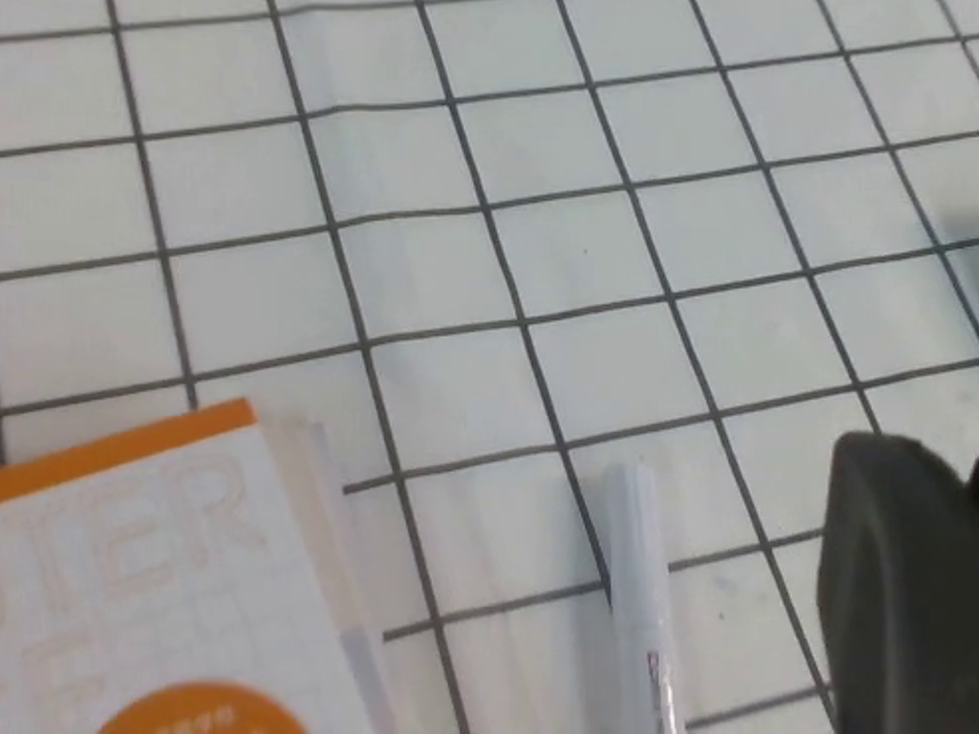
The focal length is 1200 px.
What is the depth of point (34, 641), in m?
0.250
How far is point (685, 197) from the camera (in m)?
0.387
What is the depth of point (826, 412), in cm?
36.0
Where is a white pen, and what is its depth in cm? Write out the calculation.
Position in the image: (639, 563)
Edge pixels: (611, 601), (669, 597)
Size in the image = sqrt((669 - 611)**2 + (601 - 597)**2) = 58 px
Real size ~ 1.6 cm
Distance = focal length * real size / size in the image = 1200 * 1.6 / 58 = 33.1 cm
